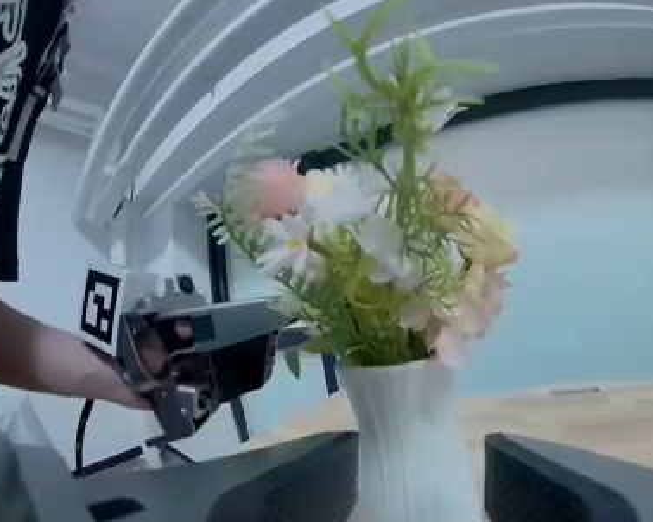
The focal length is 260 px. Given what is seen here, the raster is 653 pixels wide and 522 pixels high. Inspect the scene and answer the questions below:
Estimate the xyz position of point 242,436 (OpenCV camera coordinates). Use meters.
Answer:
(-0.631, 1.118, 1.560)

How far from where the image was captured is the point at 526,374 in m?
0.71

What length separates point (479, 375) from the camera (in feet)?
2.69

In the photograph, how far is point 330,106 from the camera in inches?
40.28

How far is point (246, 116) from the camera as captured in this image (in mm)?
1293

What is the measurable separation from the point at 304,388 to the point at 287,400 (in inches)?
7.20

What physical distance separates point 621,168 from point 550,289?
1.851 feet

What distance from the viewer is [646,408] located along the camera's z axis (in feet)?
0.61

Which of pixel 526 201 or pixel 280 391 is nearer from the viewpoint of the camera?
pixel 526 201

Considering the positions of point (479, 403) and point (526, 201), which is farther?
point (526, 201)

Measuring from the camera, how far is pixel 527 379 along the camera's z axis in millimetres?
700

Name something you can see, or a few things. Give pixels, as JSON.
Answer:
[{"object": "white ribbed vase", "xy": [418, 512]}]

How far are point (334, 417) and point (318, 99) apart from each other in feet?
3.62

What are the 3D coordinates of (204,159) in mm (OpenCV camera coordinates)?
(-699, -568, 1500)

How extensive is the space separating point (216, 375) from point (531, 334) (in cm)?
97.6

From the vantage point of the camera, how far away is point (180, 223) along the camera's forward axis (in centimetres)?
172.7

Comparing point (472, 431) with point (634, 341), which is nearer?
point (472, 431)

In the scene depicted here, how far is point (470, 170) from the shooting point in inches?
36.30
